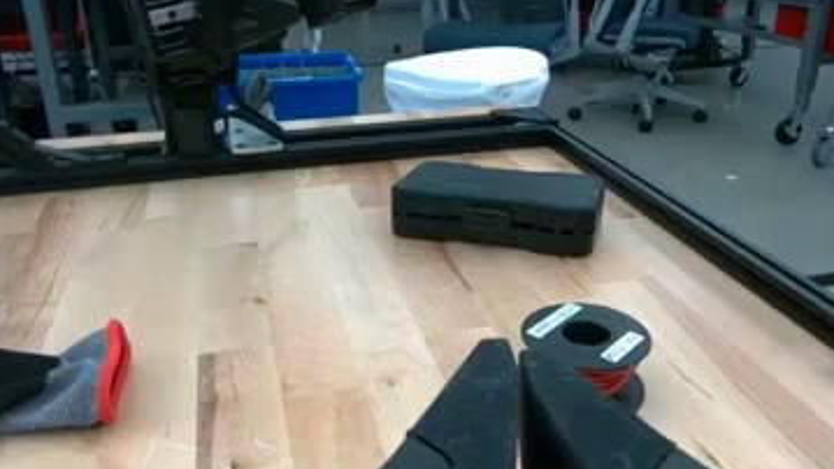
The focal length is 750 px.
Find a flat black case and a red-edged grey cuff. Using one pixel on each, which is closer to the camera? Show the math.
Flat black case: pixel (495, 203), depth: about 56.1 cm
Red-edged grey cuff: pixel (63, 395), depth: about 37.6 cm
Depths: 37.6 < 56.1
Closer: red-edged grey cuff
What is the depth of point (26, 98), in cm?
252.5
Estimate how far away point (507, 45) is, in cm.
283.9
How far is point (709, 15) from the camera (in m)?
4.062
